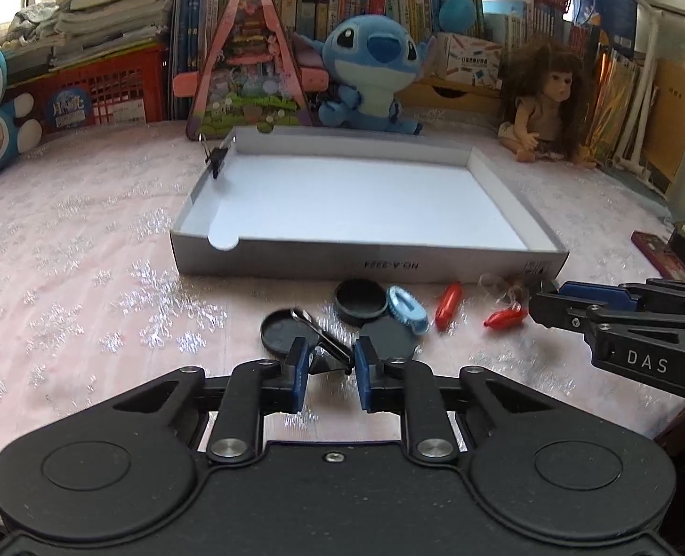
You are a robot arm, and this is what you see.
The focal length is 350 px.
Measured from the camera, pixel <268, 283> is 23.5 cm away.
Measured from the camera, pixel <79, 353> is 16.6 cm away.
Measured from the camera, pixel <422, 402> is 7.9 cm away.
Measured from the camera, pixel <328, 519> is 4.5 cm away.
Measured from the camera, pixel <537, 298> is 19.6 cm away.
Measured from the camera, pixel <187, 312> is 20.6 cm away.
